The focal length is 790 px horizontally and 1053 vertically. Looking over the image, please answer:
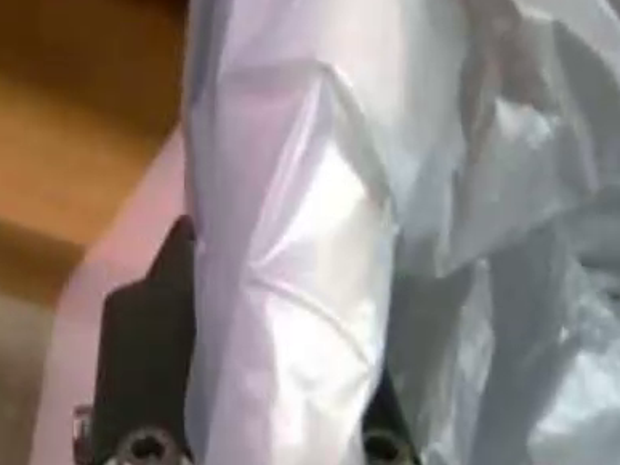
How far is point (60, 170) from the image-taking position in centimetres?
45.1

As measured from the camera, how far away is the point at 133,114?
1.656ft

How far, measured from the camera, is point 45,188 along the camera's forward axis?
0.440m

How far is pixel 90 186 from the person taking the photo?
45.7 centimetres

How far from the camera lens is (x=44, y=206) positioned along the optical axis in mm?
433
